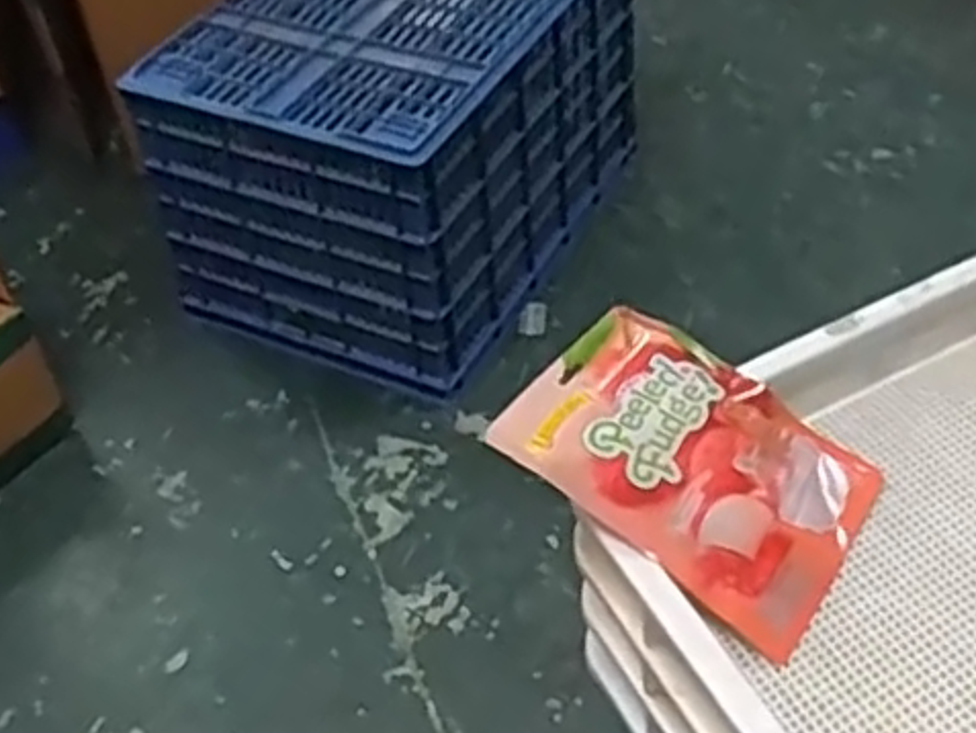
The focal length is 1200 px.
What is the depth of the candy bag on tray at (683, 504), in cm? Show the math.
Endpoints: (556, 358), (838, 575)
Physical size ≈ 21.7 cm
Size in the image = √((838 − 556)² + (575 − 358)²) = 356 px
Distance from the camera = focal length × physical size / size in the image = 1200 × 21.7 / 356 = 73.1 cm
